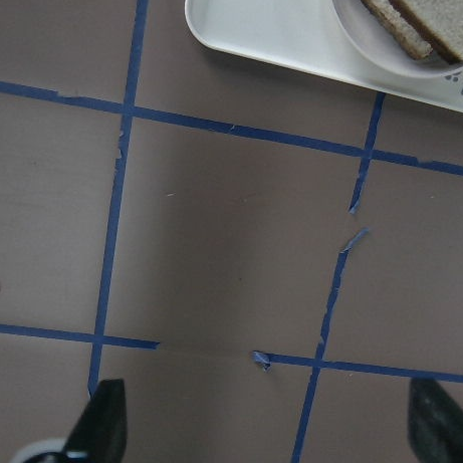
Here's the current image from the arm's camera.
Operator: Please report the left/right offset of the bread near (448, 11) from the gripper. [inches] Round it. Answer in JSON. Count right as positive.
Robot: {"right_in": 7}
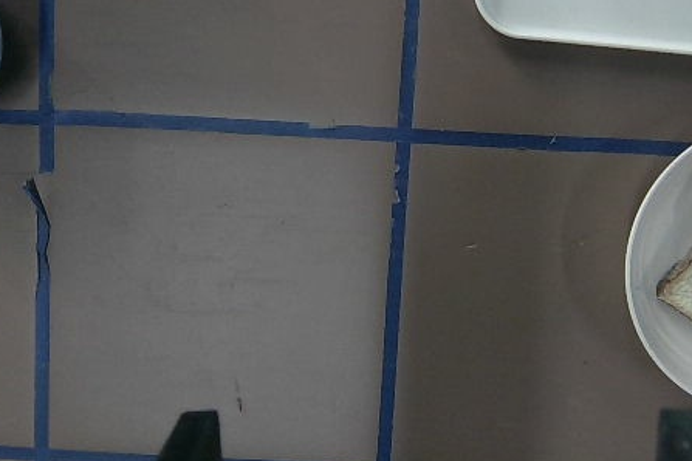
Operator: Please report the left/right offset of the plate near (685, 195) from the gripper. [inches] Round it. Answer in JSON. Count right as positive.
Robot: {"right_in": 8}
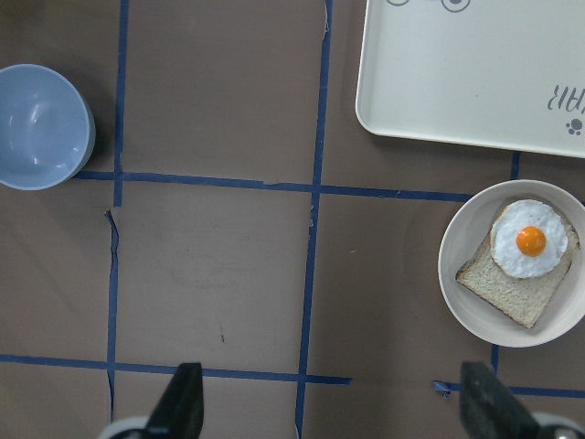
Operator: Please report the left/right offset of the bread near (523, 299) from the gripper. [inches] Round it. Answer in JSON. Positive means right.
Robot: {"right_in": 10}
